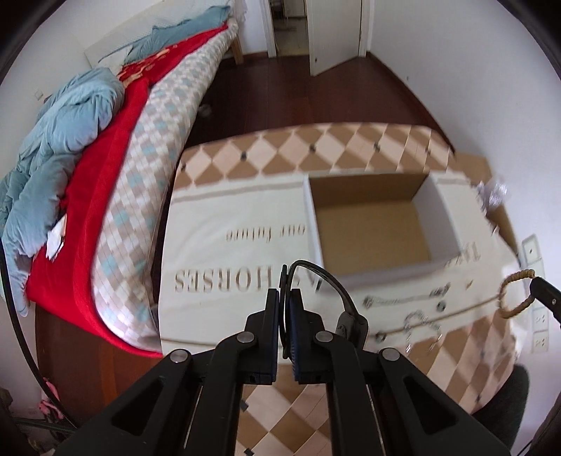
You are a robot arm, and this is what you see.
the depth at pixel (411, 253)?
A. 263 mm
B. 124 mm
C. 556 mm
Answer: A. 263 mm
Determine whether pixel (283, 141) is positioned farther from the camera than pixel (283, 100).
A. No
B. Yes
Answer: A. No
Estimate the distance from the camera to pixel (122, 124).
A. 746 mm
B. 1422 mm
C. 391 mm
Answer: C. 391 mm
Now determine: pixel (265, 355) or pixel (156, 303), which is farther from the camera?
A. pixel (265, 355)
B. pixel (156, 303)
Answer: B. pixel (156, 303)
Distance of pixel (156, 303) relative to pixel (283, 141)?
A. 229 mm
B. 379 mm
Answer: B. 379 mm
